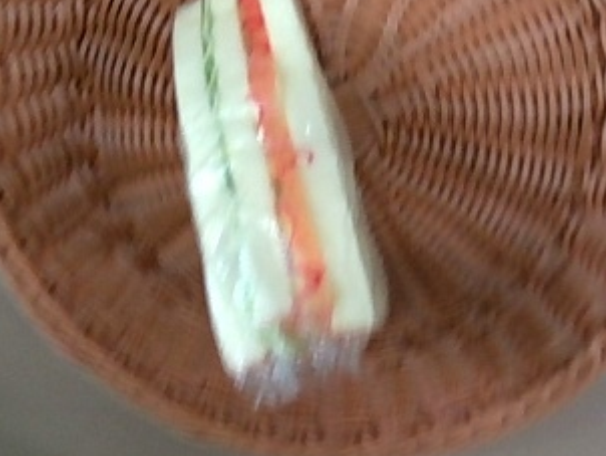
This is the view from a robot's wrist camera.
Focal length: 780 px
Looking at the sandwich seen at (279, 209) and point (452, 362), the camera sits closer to the sandwich seen at (279, 209).
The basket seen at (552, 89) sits 31.2 cm from the camera.
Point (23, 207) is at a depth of 32.5 cm.
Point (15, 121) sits 32.0 cm from the camera.
